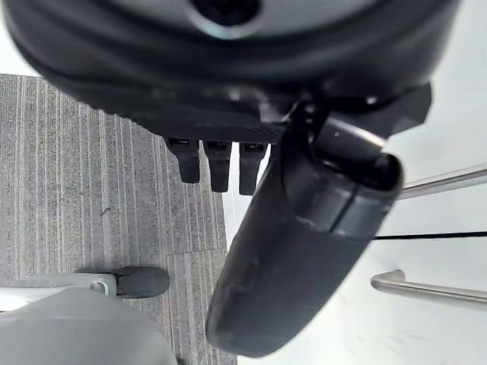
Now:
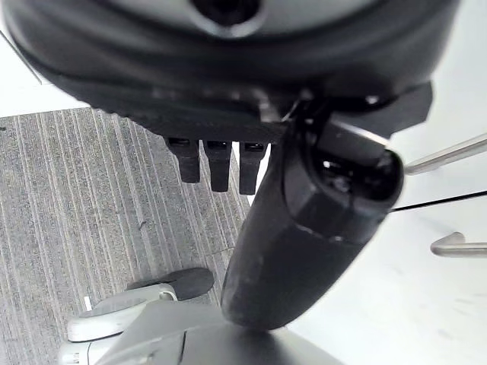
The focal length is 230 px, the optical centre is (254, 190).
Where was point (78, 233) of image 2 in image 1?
[34, 207]
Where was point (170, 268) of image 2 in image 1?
[125, 262]
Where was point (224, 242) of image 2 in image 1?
[190, 244]
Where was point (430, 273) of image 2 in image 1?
[371, 306]
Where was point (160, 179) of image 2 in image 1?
[136, 168]
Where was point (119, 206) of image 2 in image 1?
[84, 187]
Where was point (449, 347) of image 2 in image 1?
out of view
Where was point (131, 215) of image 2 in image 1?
[95, 199]
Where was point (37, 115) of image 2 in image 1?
[19, 77]
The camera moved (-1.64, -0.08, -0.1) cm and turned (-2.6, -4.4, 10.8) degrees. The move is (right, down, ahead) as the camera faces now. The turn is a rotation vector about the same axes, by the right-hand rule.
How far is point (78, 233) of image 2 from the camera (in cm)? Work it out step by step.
In image 1: (34, 207)
Lens distortion: small
With the camera's turn undone = (34, 207) rotated by (2.6, 4.4, -10.8) degrees = (72, 232)
Parallax in x = 72 − 78 = -6 px, too small to triangulate
Depth by eye ≈ 54.1 cm
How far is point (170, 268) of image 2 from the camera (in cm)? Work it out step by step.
In image 1: (125, 262)
Lens distortion: small
With the camera's turn undone = (125, 262) rotated by (2.6, 4.4, -10.8) degrees = (163, 268)
Parallax in x = 163 − 170 = -7 px, too small to triangulate
Depth by eye ≈ 56.8 cm
